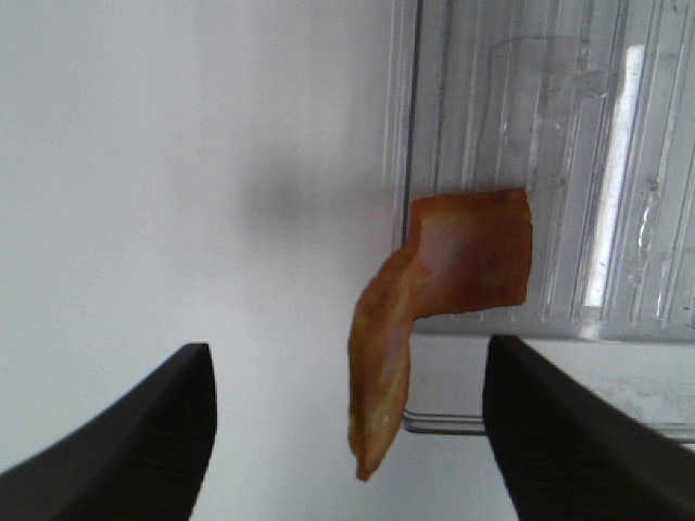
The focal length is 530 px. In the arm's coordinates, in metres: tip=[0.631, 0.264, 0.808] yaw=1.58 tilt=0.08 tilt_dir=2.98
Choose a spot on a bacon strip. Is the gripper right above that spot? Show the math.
Bacon strip: at (464, 259)
Going straight down, the gripper lands at: (345, 377)
Offset right in the picture ~ 0.044 m
Offset up in the picture ~ 0.005 m
Picture right, in the arm's axes = (cos(yaw), sin(yaw)) = (cos(1.58), sin(1.58)) = (-0.009, 1.000)
Picture up, in the arm's axes = (-sin(yaw), cos(yaw)) = (-1.000, -0.009)
Move = offset right * picture right + offset up * picture up = 0.044 * (-0.009, 1.000) + 0.005 * (-1.000, -0.009) = (-0.005, 0.044) m
Target = tip + move = (0.631, 0.264) + (-0.005, 0.044) = (0.626, 0.308) m
Distance to move = sqrt((-0.005)**2 + 0.044**2) = 0.044 m
Lined up (within 0.02 m)? 0.044 >= 0.02, so no
